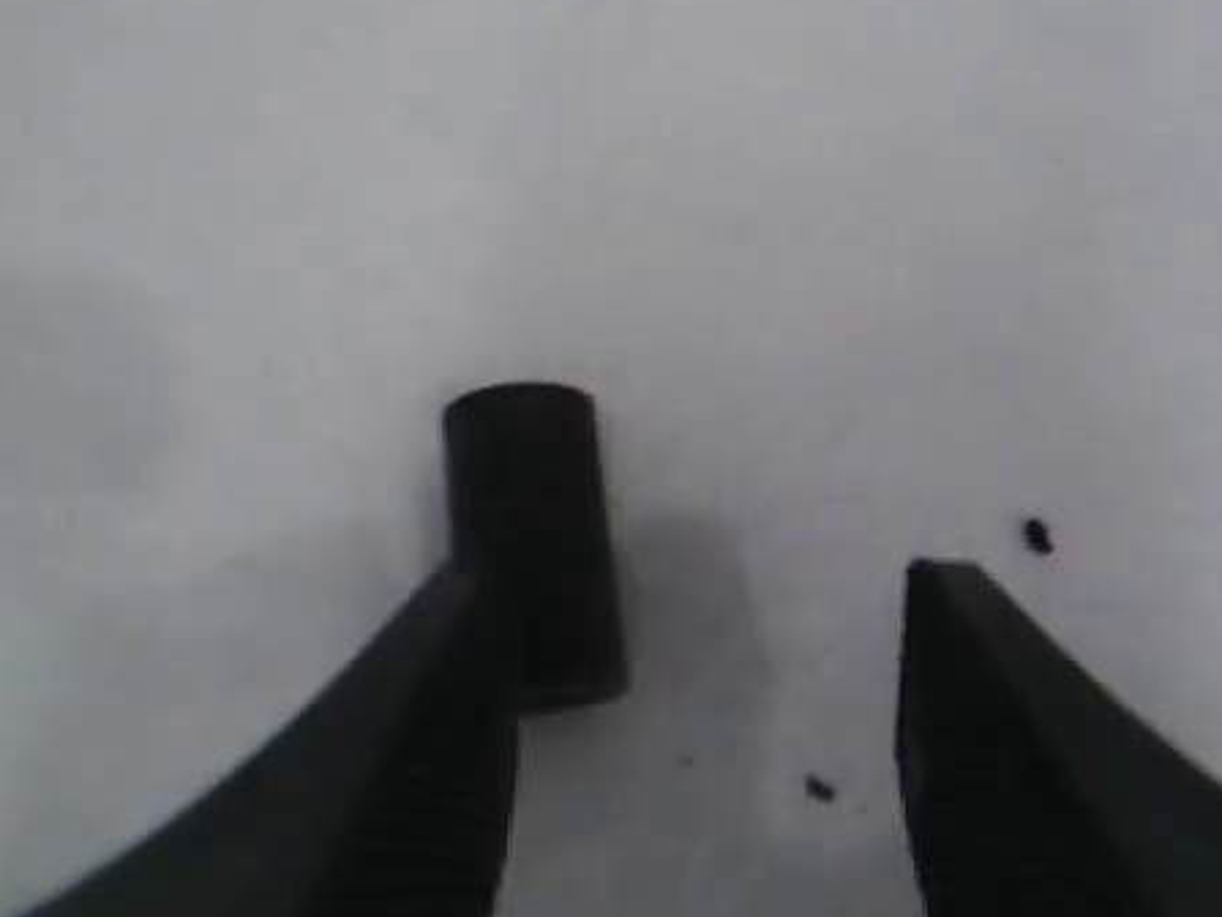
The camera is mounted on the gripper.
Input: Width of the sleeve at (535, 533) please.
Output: 1.6 centimetres.
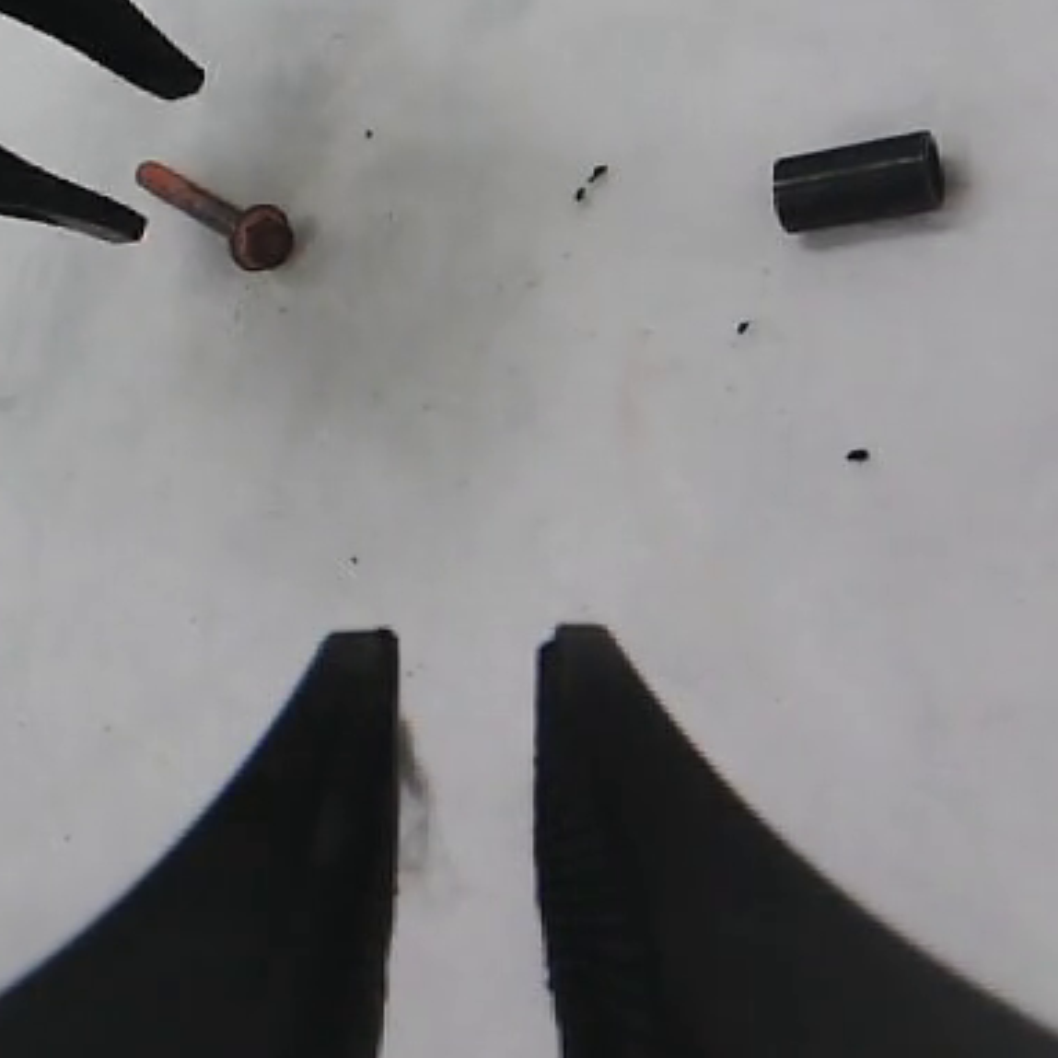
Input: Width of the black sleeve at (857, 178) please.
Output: 1.8 centimetres.
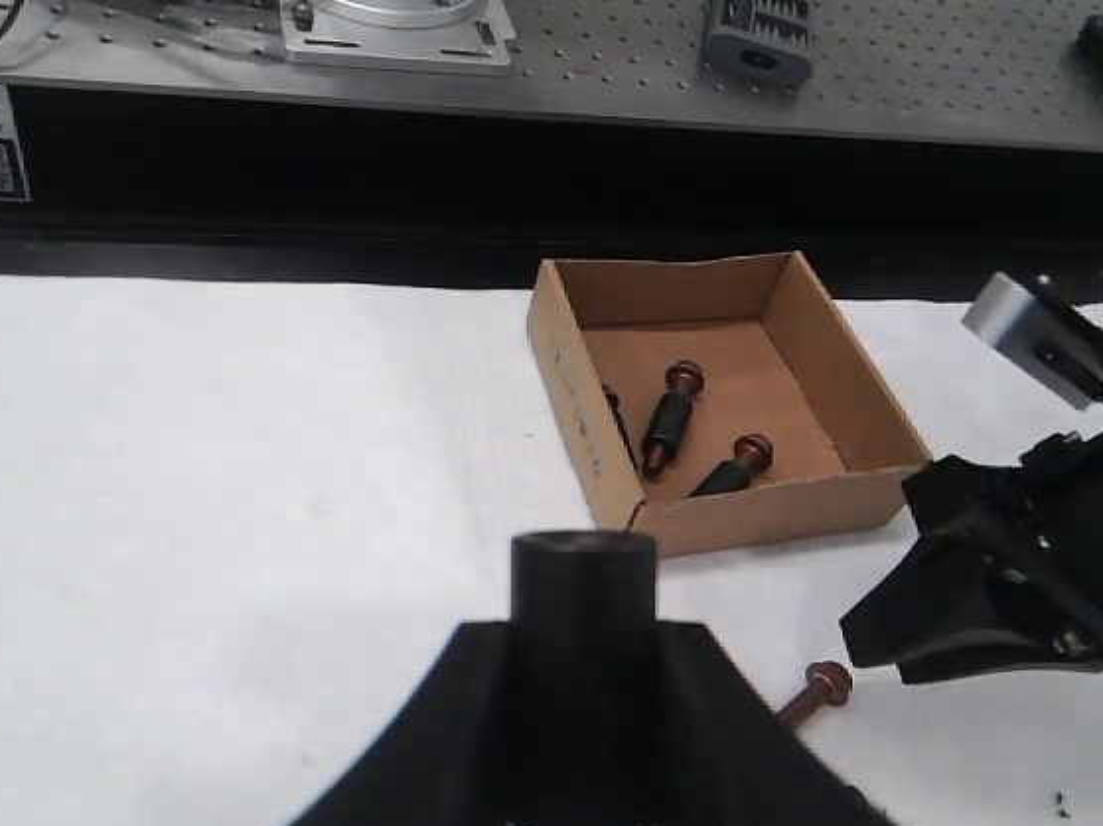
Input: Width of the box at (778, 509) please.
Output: 15.7 centimetres.
